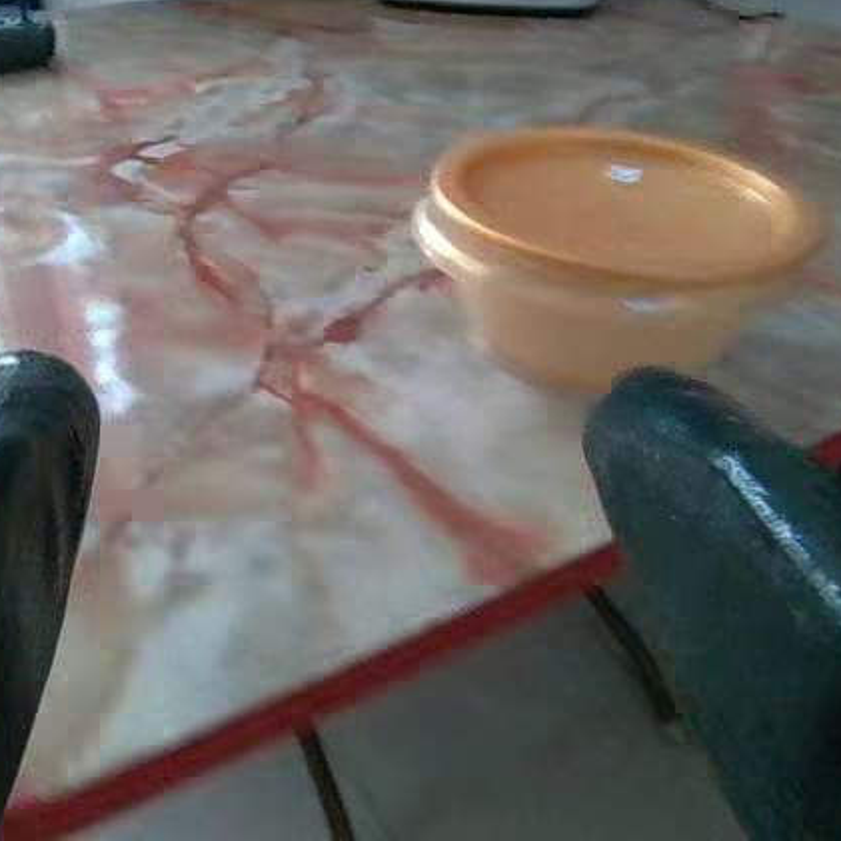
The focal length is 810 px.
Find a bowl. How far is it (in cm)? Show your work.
Location: (556, 270)
Edges: (430, 259), (808, 259)
Span in pixels = 808 - 430 = 378 px
Real span ~ 10.5 cm
Depth = focal length * real span / span in pixels = 810 * 10.5 / 378 = 22.5 cm
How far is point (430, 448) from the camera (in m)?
0.242
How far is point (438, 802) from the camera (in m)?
0.861
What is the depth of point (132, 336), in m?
0.297
